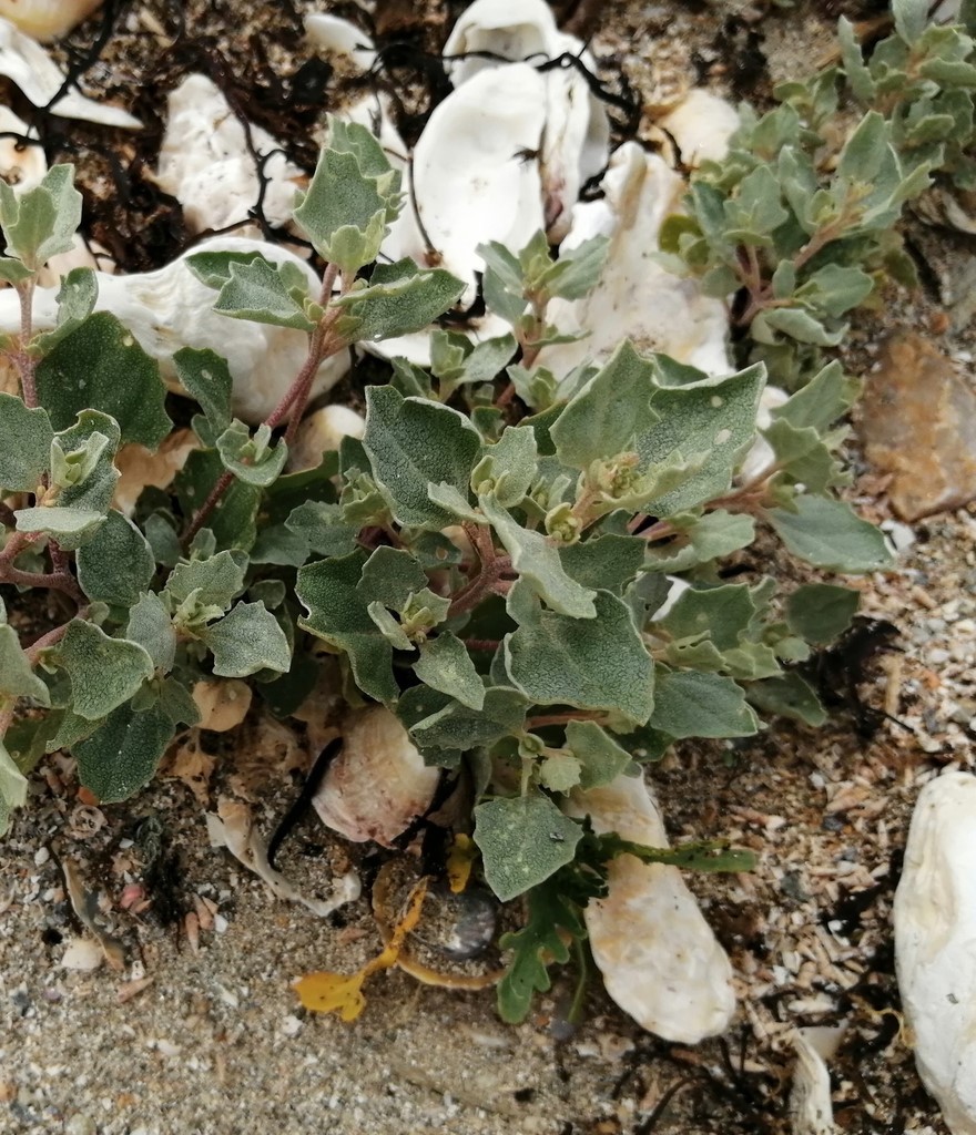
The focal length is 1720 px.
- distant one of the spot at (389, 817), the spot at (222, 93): spot at (222, 93)
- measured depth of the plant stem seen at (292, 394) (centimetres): 41.5
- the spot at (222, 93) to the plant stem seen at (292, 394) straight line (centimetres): 14.3
